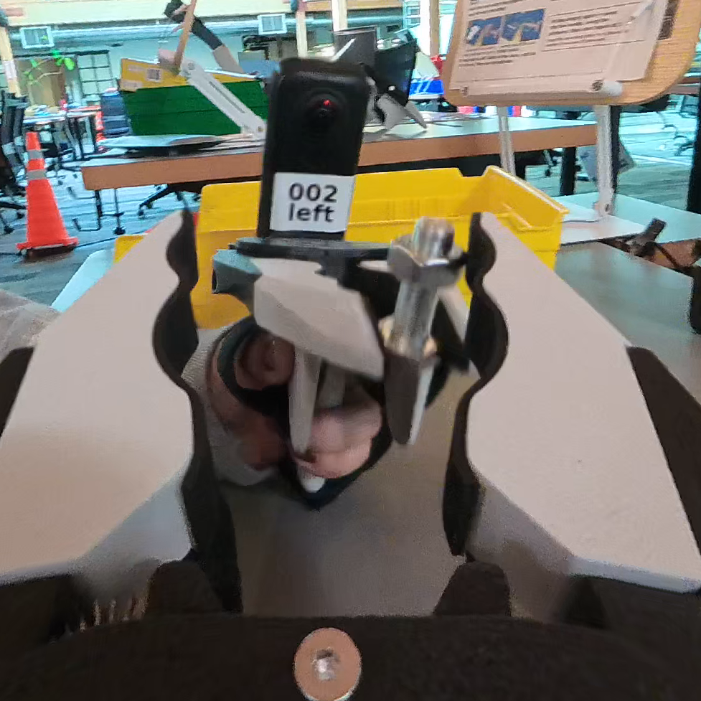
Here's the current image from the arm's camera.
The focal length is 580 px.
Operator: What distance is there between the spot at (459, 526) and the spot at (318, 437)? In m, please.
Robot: 0.158 meters or so.
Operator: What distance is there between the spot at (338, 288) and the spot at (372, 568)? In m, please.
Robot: 0.133 meters or so.
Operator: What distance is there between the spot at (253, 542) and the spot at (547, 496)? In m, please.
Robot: 0.211 meters or so.
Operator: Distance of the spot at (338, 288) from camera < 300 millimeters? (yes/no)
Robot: Yes
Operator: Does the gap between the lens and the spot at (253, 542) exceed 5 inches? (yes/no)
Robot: Yes
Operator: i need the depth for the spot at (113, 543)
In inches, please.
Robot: Around 2.7 inches.
